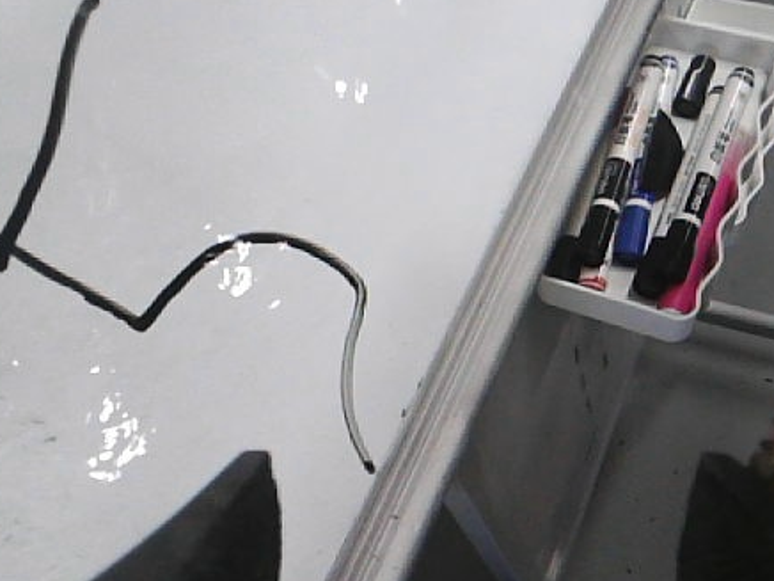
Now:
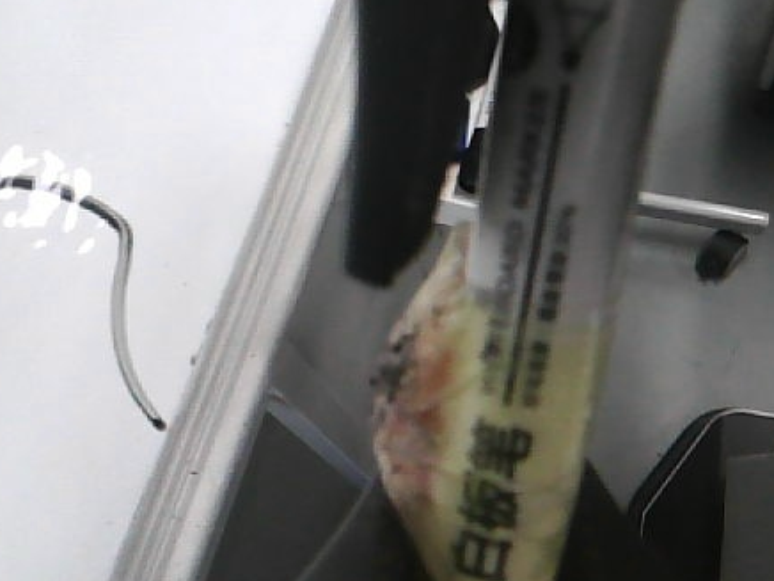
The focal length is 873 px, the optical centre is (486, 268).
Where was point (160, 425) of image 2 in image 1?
[371, 468]
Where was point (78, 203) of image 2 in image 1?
[328, 262]
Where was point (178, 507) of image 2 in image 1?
[379, 547]
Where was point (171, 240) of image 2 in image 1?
[396, 303]
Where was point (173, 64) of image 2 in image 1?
[414, 151]
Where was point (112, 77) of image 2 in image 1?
[365, 157]
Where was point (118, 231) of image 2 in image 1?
[355, 289]
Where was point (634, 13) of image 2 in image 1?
moved
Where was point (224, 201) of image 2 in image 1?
[443, 273]
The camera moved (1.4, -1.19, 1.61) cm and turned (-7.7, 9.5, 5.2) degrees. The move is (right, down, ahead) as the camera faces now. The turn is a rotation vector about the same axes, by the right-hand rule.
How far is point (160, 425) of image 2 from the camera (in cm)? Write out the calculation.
In image 1: (371, 468)
Lens distortion: small
With the camera's turn undone = (371, 468) rotated by (7.7, -9.5, -5.2) degrees = (237, 368)
Disparity in x = 237 - 160 = 77 px
Pixels from centre = 237 - 486 = -249 px
Depth = (focal length × move right - pixels from centre × move ahead) / disparity = (873 × 1.4 - (-249) × 1.61) / 77 = (1222.2 - (-400.89)) / 77 = 1623.09 / 77 = 21.1 cm
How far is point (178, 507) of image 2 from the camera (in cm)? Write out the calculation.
In image 1: (379, 547)
Lens distortion: small
With the camera's turn undone = (379, 547) rotated by (7.7, -9.5, -5.2) degrees = (255, 444)
Disparity in x = 255 - 178 = 77 px
Pixels from centre = 255 - 486 = -231 px
Depth = (focal length × move right - pixels from centre × move ahead) / disparity = (873 × 1.4 - (-231) × 1.61) / 77 = (1222.2 - (-371.91)) / 77 = 1594.11 / 77 = 20.7 cm
